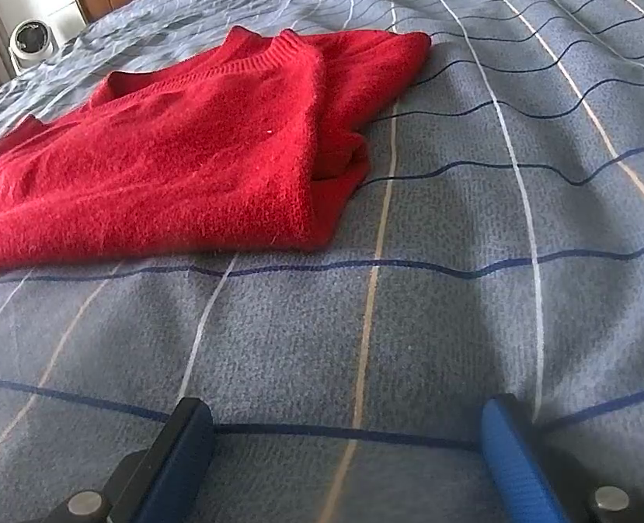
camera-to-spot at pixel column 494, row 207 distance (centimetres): 14.4
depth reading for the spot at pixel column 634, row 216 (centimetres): 13.0
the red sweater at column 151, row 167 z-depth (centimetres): 21.6
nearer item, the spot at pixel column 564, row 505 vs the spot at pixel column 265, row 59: spot at pixel column 564, row 505
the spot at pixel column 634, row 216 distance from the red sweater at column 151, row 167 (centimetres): 20.3
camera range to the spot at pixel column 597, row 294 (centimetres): 10.7
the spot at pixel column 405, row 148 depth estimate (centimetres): 18.7
